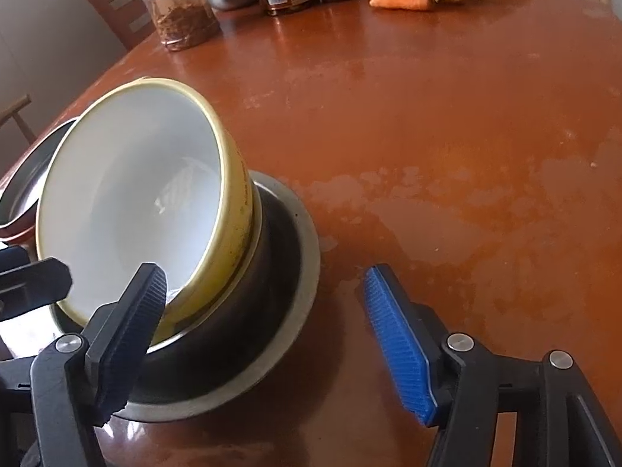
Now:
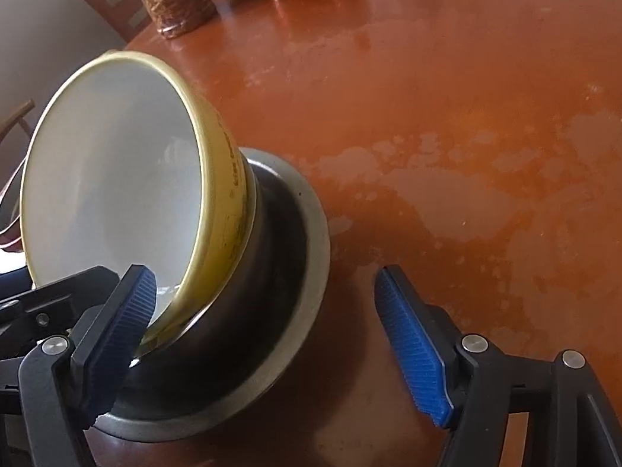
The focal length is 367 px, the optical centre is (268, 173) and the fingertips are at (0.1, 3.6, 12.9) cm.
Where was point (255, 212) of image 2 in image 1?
[260, 229]
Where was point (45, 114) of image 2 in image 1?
[74, 126]
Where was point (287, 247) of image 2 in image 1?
[281, 260]
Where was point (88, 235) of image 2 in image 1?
[99, 238]
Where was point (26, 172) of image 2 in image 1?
[48, 176]
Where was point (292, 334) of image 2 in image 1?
[287, 331]
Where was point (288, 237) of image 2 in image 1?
[283, 251]
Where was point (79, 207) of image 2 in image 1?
[94, 213]
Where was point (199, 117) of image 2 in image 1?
[225, 145]
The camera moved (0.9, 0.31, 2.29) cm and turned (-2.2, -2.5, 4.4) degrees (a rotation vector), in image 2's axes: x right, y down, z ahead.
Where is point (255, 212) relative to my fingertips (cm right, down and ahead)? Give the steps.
Same point in image 1: (260, 229)
Lens distortion: small
Corrected for the turn = (260, 229) rotated by (2.2, 2.5, -4.4) degrees = (280, 215)
Disparity in x = 280 - 255 = 25 px
Pixels from centre = 280 - 268 = 12 px
Depth = (focal length * move right - pixels from centre * move ahead) / disparity = (367 * 0.9 - 12 * 2.29) / 25 = (330.3 - 27.48) / 25 = 302.82 / 25 = 12.1 cm
Right of the camera = (x - centre x) * depth / focal length = (255 - 268) * 12.1 / 367 = -0.4 cm
Down from the camera = (y - centre y) * depth / focal length = (212 - 173) * 12.1 / 367 = 1.3 cm
From the fingertips = (right, down, depth) - fingertips = (-0.4, 1.3, 12.1) - (0.1, 3.6, 12.9) = (-0.5, -2.3, -0.8) cm
Between the fingers? no
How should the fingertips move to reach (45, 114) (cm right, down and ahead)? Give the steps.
Same point in image 1: (74, 126)
Lens distortion: too large to triangulate
Depth by eye ~ 14.9 cm
Right of the camera ~ -10.5 cm
Down from the camera ~ -2.8 cm
From the fingertips = (right, down, depth) - fingertips = (-10.5, -2.8, 14.9) - (0.1, 3.6, 12.9) = (-10.6, -6.4, 2.0) cm
Between the fingers? no
